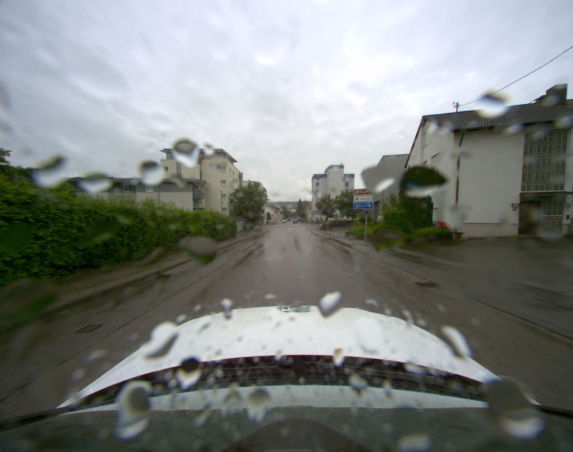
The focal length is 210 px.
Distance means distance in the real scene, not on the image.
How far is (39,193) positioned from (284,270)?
6.76 metres

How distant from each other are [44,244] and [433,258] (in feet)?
39.8

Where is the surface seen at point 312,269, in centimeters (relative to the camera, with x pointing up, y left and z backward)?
(-149, -74, -720)

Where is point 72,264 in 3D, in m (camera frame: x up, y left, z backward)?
(-1.10, 6.05, -5.95)

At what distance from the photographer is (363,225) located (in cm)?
2067

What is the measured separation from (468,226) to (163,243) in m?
18.0

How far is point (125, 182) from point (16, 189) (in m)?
38.2

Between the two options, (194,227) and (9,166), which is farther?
(9,166)

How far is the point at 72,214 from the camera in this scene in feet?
19.4

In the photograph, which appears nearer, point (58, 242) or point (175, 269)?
point (58, 242)

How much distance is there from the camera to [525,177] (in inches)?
510

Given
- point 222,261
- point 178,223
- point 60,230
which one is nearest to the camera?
point 60,230

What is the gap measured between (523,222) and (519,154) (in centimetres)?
409

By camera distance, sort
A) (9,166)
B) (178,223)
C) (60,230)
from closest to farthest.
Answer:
(60,230)
(178,223)
(9,166)

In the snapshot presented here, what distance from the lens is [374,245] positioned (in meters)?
13.7

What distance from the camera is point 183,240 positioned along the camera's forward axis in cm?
1257

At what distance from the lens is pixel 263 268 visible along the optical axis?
289 inches

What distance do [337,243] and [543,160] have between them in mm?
13113

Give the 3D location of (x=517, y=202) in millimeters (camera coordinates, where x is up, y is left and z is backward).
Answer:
(1310, -13783, -13009)

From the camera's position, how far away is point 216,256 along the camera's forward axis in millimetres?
10588

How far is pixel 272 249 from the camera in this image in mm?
12811

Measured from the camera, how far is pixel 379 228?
1823 cm

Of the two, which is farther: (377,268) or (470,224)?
(470,224)
